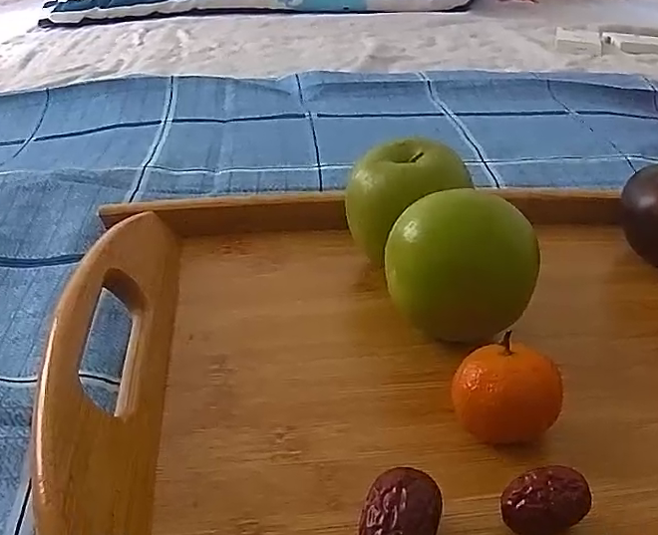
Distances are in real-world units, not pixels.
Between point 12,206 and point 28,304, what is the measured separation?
0.333 feet

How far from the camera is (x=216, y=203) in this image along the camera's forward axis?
37.2cm

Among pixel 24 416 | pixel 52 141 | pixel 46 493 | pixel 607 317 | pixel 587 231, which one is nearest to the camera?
pixel 46 493

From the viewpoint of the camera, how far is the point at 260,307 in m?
0.314

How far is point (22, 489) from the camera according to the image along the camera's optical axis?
22.5cm

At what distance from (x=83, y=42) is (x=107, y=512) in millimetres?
895

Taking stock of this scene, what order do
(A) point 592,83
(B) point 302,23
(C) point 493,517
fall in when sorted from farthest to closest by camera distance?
(B) point 302,23, (A) point 592,83, (C) point 493,517

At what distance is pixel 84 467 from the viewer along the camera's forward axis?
202 millimetres

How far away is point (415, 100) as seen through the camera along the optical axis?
23.95 inches

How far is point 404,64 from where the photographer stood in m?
0.779

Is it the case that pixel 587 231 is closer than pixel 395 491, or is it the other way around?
pixel 395 491

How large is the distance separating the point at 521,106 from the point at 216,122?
0.826 feet

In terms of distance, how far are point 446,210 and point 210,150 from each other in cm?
26.2

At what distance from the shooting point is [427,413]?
10.00 inches

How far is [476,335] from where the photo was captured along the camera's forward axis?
0.907 feet

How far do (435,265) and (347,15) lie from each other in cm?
88.5

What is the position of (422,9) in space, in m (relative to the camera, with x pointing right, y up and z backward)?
(0.137, 0.397, -1.086)

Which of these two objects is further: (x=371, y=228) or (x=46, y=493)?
(x=371, y=228)

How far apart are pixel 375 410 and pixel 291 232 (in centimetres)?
14.2

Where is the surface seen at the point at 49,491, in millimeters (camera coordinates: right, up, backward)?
(-76, -58, -184)

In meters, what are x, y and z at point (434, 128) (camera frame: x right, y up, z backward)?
(0.077, 0.105, -0.547)

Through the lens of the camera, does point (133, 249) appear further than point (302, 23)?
No

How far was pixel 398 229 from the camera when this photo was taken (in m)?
0.277
